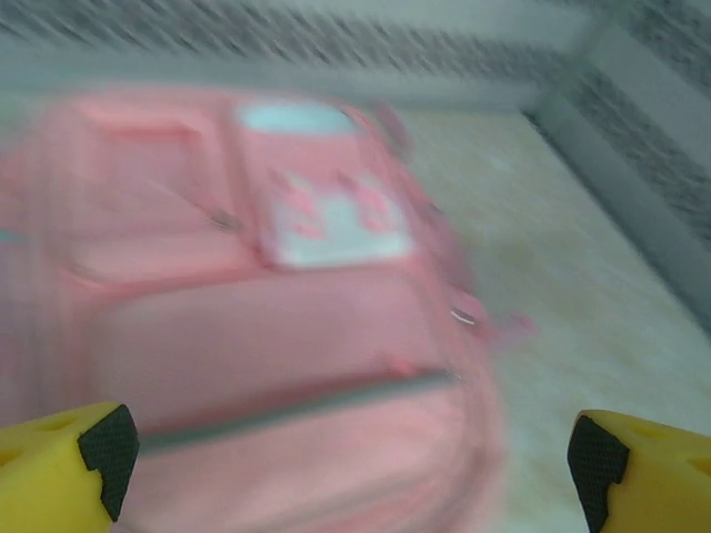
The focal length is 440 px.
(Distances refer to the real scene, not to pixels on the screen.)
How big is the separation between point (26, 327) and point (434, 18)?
2.007 ft

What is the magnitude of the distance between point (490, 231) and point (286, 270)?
0.35 meters

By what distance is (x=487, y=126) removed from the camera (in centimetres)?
72.0

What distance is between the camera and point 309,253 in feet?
1.03

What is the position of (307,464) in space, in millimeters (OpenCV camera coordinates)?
(-23, 107, 240)

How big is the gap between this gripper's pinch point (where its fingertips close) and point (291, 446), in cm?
16.2

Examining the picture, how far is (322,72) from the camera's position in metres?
0.62

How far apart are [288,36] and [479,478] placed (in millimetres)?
538

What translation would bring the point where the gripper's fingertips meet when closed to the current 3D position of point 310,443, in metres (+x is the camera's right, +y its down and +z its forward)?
(-0.022, 0.063, 0.151)

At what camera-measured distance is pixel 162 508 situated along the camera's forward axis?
0.686 feet

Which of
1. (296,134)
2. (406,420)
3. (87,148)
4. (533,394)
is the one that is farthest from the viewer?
(533,394)

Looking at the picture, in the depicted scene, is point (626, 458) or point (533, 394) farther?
point (533, 394)

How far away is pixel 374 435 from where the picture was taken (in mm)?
261

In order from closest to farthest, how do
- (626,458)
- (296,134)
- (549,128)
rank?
(626,458) → (296,134) → (549,128)

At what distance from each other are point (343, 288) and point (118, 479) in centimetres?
22.5

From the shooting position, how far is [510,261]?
1.770 ft

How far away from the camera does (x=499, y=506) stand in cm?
35.6

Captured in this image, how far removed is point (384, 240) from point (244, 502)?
203mm

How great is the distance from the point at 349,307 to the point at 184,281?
108 millimetres

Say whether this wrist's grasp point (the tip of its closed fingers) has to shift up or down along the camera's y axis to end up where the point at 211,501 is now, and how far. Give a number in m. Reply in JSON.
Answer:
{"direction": "down", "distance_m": 0.081}

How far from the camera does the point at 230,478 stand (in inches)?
8.80

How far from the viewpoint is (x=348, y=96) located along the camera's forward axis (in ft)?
2.17

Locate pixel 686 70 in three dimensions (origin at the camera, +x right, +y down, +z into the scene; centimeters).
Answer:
(49.4, -29.2, 63.2)

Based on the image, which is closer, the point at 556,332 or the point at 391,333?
the point at 391,333

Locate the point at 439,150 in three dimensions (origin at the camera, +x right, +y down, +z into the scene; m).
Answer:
(0.133, -0.174, 0.635)

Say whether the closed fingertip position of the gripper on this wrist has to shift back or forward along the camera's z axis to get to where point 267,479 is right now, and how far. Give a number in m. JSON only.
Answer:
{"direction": "forward", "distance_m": 0.136}

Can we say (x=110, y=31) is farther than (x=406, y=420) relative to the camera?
Yes
